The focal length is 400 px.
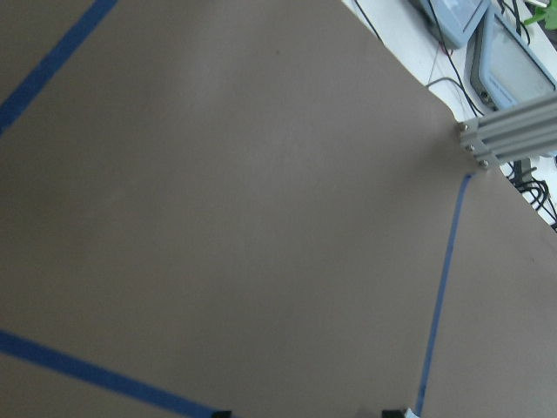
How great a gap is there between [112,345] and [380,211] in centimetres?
26.2

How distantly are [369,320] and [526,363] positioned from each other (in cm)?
28.8

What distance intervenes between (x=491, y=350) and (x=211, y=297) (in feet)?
1.179

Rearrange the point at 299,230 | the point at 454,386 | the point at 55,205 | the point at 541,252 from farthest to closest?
the point at 541,252 → the point at 454,386 → the point at 299,230 → the point at 55,205

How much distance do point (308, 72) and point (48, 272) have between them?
0.264 m

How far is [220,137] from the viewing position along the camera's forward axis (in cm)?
30.0

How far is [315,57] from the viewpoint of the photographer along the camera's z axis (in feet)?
1.231

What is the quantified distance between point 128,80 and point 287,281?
0.596ft

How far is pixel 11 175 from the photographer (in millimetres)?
218

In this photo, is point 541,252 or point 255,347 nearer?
point 255,347

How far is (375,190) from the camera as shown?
0.392m

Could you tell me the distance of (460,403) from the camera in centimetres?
41.2

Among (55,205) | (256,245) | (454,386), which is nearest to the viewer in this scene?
(55,205)

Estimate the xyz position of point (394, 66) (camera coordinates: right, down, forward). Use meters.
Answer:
(0.128, -0.160, 0.447)

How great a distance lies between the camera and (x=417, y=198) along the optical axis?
429 millimetres

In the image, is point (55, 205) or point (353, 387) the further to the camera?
point (353, 387)

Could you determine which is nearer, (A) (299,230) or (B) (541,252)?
(A) (299,230)

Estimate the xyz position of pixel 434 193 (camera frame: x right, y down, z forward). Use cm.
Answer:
(17.2, -2.0, 44.9)

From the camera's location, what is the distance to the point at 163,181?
26.8 centimetres

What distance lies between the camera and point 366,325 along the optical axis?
353 mm

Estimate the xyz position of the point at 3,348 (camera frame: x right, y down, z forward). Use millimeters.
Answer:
(-139, 69, 203)

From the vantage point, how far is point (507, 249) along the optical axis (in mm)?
525

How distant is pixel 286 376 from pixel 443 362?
19.7 centimetres
